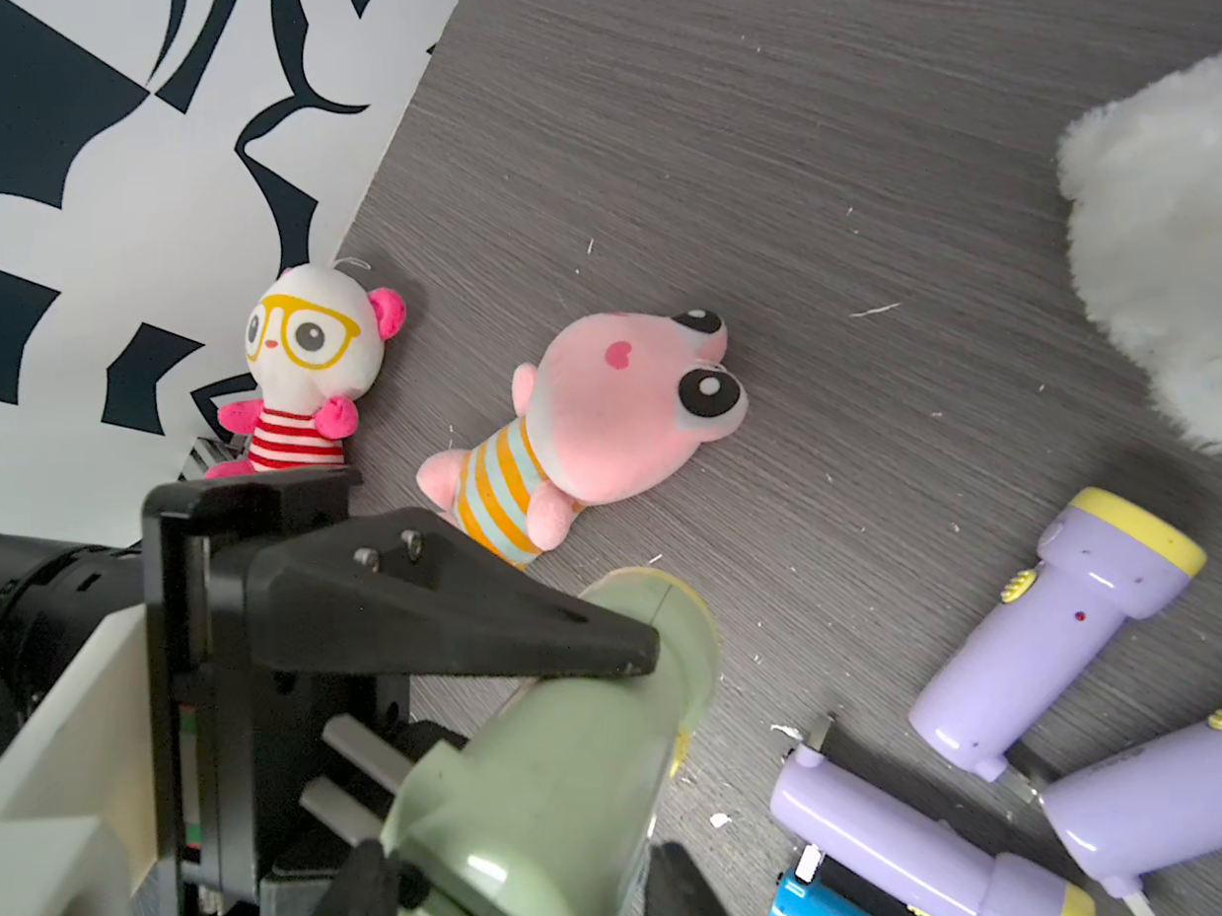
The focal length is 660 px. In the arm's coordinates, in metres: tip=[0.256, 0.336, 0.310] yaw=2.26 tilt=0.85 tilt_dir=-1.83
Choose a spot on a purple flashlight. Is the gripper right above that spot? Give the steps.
Purple flashlight: at (1019, 914)
Where the gripper would land: (538, 872)
Error right in the image ≈ 0.058 m
Error up in the image ≈ -0.067 m
Image right, in the arm's axes = (cos(yaw), sin(yaw)) = (cos(2.26), sin(2.26)) = (-0.636, 0.772)
Image up, in the arm's axes = (-sin(yaw), cos(yaw)) = (-0.772, -0.636)
Move = error right * image right + error up * image up = 0.058 * (-0.636, 0.772) + (-0.067) * (-0.772, -0.636) = (0.015, 0.087) m
Goal = tip + move = (0.256, 0.336) + (0.015, 0.087) = (0.271, 0.423) m
Distance to move = sqrt(0.015^2 + 0.087^2) = 0.088 m
Lined up (within 0.02 m)? 0.088 >= 0.02, so no
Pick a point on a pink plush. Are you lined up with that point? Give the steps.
Pink plush: at (631, 396)
Where the gripper would land: (538, 872)
Error right in the image ≈ -0.079 m (as if seen from straight overhead; perspective puts the point's pixel right of the landing spot)
Error up in the image ≈ 0.142 m
Image right, in the arm's axes = (cos(yaw), sin(yaw)) = (cos(2.26), sin(2.26)) = (-0.636, 0.772)
Image up, in the arm's axes = (-sin(yaw), cos(yaw)) = (-0.772, -0.636)
Move = error right * image right + error up * image up = -0.079 * (-0.636, 0.772) + 0.142 * (-0.772, -0.636) = (-0.059, -0.151) m
Goal = tip + move = (0.256, 0.336) + (-0.059, -0.151) = (0.197, 0.185) m
Distance to move = sqrt((-0.059)^2 + (-0.151)^2) = 0.162 m
Lined up (within 0.02 m)? 0.162 >= 0.02, so no
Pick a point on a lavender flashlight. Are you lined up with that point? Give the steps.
Lavender flashlight: at (1117, 565)
Where the gripper would land: (538, 872)
Error right in the image ≈ 0.101 m
Error up in the image ≈ 0.058 m
Image right, in the arm's axes = (cos(yaw), sin(yaw)) = (cos(2.26), sin(2.26)) = (-0.636, 0.772)
Image up, in the arm's axes = (-sin(yaw), cos(yaw)) = (-0.772, -0.636)
Move = error right * image right + error up * image up = 0.101 * (-0.636, 0.772) + 0.058 * (-0.772, -0.636) = (-0.109, 0.041) m
Goal = tip + move = (0.256, 0.336) + (-0.109, 0.041) = (0.147, 0.377) m
Distance to move = sqrt((-0.109)^2 + 0.041^2) = 0.116 m
Lined up (within 0.02 m)? 0.116 >= 0.02, so no
